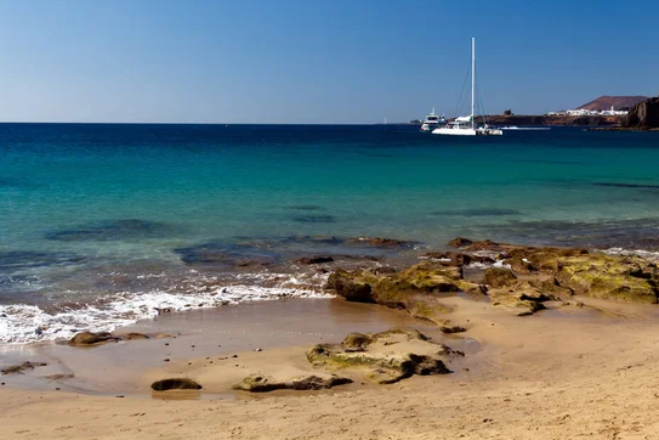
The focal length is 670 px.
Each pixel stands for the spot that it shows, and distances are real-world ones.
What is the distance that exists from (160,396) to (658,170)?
2122 inches

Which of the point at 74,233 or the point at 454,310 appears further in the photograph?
the point at 74,233

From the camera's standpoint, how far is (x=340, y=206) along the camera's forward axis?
31818mm

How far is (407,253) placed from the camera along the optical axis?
68.8ft

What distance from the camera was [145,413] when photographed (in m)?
8.40

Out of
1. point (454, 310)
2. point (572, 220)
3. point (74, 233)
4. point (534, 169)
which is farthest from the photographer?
point (534, 169)

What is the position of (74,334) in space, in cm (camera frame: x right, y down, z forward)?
(-475, 214, 1241)

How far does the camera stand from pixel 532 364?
10.7m

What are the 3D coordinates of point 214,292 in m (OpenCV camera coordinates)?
(-2.74, 1.71, 15.85)

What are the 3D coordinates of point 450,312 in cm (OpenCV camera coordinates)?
(249, 191, 1374)

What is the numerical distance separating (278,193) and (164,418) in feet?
93.3

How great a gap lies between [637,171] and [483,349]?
156 ft

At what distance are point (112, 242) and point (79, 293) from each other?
6.45m

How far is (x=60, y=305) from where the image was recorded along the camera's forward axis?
47.3 feet

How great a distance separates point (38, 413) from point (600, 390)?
731 cm

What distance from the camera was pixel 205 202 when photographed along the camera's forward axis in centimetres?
3239

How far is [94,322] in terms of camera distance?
13298 mm

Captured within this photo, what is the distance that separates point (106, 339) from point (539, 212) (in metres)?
23.5

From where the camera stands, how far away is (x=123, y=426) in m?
7.97

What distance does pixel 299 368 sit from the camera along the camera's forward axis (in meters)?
10.3

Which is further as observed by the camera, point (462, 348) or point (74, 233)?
point (74, 233)

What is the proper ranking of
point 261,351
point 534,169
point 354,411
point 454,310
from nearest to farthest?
point 354,411, point 261,351, point 454,310, point 534,169

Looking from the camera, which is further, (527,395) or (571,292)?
(571,292)
